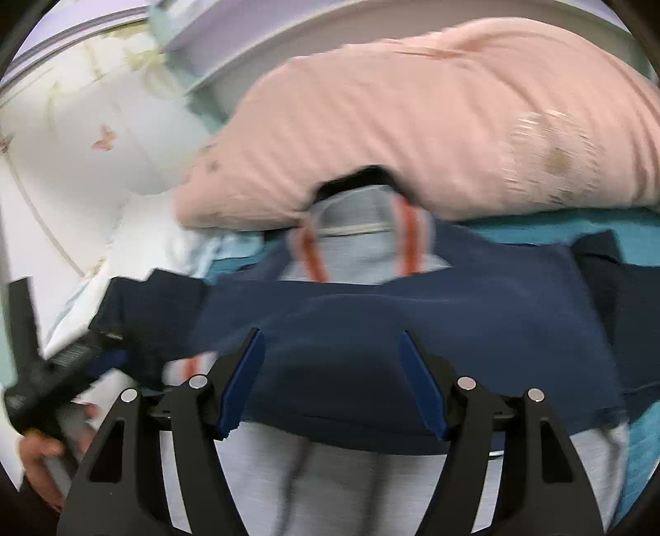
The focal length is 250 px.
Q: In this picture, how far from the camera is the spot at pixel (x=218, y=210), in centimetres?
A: Approx. 36.1 centimetres
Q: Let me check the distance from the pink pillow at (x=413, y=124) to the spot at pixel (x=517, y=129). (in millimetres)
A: Approx. 111 millimetres
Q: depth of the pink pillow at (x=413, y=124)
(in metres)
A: Approx. 0.216 metres
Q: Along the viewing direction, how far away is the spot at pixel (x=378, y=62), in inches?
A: Approx. 9.6 inches
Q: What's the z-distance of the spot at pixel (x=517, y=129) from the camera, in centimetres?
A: Approx. 16.9 centimetres
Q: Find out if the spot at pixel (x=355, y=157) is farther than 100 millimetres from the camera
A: Yes
